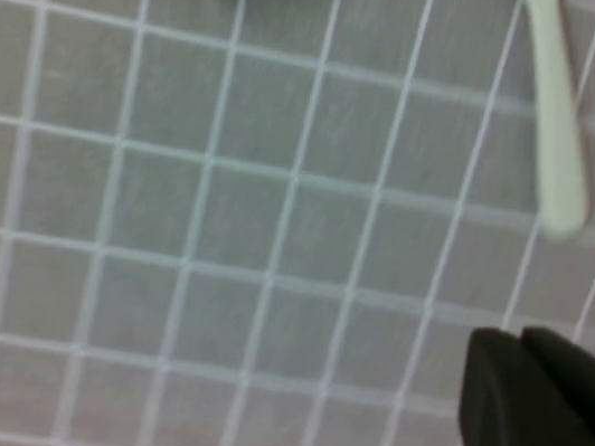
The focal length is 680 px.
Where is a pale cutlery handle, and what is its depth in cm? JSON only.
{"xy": [559, 155], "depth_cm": 31.2}
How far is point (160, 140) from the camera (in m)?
0.293
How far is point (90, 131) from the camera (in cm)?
28.9
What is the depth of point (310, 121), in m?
0.297
